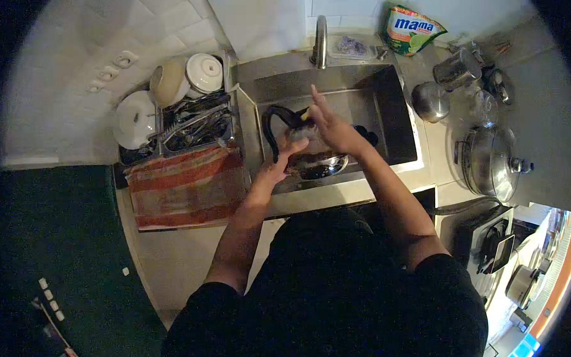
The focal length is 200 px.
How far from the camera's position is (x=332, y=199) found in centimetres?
57.8

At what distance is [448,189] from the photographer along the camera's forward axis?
0.540 metres

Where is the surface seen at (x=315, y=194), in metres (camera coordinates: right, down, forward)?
(0.089, 0.048, 0.582)

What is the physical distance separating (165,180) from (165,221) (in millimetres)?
153

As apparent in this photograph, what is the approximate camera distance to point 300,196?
23.05 inches

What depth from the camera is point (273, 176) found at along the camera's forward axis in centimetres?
44.1

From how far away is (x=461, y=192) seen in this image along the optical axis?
0.529 m

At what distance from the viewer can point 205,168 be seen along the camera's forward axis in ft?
1.924

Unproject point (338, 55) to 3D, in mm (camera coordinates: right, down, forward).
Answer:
(170, -404, 533)

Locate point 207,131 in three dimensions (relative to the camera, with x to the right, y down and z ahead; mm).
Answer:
(-221, -133, 515)

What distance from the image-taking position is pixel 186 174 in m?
0.588

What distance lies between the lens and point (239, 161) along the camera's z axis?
58.3cm

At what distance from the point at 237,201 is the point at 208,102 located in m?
0.315

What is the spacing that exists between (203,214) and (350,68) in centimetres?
81.3

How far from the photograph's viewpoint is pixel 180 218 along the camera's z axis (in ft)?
2.017
